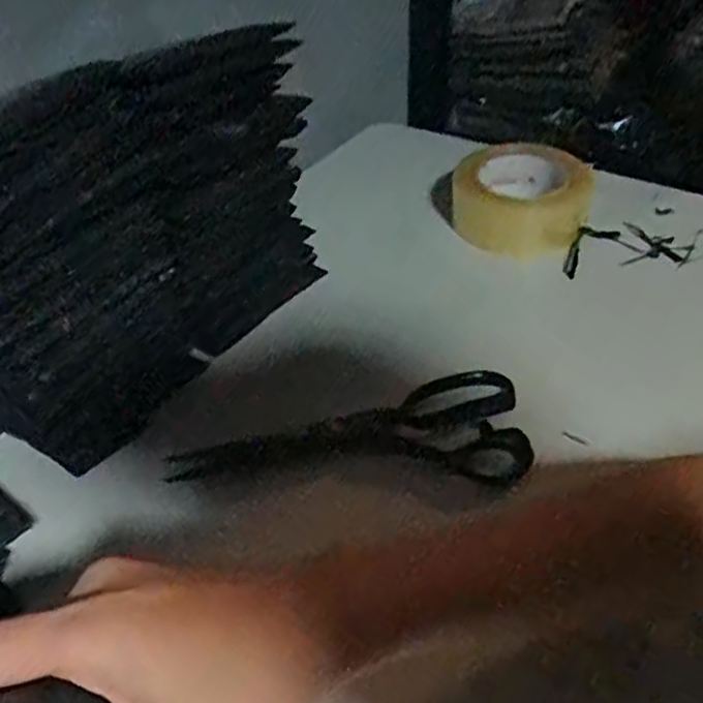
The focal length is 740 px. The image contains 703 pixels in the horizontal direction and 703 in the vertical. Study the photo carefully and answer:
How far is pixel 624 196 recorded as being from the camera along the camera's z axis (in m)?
0.66

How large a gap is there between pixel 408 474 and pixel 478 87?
0.73 metres

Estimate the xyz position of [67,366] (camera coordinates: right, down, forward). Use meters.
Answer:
(-0.176, 0.009, 0.460)

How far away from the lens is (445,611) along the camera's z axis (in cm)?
44.8

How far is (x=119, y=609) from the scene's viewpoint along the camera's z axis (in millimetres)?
245

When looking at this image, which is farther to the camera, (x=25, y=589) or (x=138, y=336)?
(x=138, y=336)

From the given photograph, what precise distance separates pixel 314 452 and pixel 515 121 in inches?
27.05

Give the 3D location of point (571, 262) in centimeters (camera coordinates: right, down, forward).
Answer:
(18.7, -7.6, 63.2)

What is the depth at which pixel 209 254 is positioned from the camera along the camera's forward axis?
0.53 metres

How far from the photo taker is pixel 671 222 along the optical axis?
2.149 feet

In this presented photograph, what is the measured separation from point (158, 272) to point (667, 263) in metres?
0.43

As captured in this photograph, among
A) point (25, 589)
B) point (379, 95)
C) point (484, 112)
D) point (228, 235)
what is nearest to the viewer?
point (25, 589)

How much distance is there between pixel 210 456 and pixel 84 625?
9.59 inches

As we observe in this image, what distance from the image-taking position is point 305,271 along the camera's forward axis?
614 millimetres

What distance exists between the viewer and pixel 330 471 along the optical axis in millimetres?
483

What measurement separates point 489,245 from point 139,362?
0.35m

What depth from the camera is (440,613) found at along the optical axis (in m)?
0.45

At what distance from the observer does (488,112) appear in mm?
1042

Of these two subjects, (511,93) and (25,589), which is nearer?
(25,589)

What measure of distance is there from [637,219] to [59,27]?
48.9 cm

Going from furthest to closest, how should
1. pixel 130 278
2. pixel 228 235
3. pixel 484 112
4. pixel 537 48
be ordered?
1. pixel 484 112
2. pixel 537 48
3. pixel 228 235
4. pixel 130 278

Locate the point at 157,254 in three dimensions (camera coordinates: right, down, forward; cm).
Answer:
(-12.9, -6.4, 49.2)

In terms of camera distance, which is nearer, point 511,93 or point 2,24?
point 2,24
